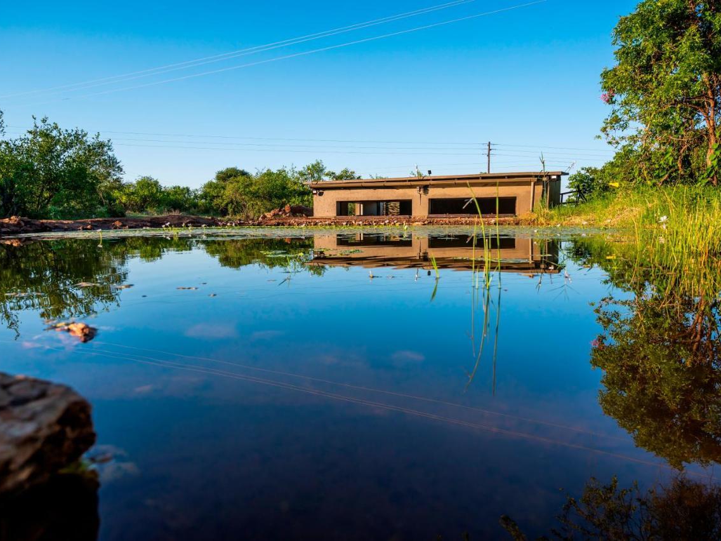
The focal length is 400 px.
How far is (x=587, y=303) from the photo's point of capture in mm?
3272

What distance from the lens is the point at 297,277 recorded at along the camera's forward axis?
456cm

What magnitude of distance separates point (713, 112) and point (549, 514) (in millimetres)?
17221

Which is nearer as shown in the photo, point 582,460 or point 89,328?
point 582,460

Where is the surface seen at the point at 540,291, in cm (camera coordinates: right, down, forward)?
(166, 19, 379)

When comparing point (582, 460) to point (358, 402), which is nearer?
point (582, 460)

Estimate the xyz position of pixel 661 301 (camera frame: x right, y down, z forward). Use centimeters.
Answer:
(235, 24, 323)

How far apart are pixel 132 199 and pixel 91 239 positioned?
2555 centimetres

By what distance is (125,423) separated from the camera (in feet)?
4.65

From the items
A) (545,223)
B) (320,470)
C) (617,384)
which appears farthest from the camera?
(545,223)

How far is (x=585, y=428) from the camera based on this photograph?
1.43 metres

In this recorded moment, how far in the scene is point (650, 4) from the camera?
43.9ft

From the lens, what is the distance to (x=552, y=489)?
113cm

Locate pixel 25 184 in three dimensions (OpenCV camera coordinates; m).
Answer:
(-18.28, -4.69, 21.18)

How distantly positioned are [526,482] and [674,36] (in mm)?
17724

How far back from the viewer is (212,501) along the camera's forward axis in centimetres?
104

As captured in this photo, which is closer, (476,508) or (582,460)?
(476,508)

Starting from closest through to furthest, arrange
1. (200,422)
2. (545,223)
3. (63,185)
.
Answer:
(200,422) < (545,223) < (63,185)

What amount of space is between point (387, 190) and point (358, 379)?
20.8m

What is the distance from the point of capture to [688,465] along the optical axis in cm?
124

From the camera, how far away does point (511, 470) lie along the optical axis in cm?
119

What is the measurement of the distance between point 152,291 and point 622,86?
17280 millimetres

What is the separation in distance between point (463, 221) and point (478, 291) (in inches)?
626
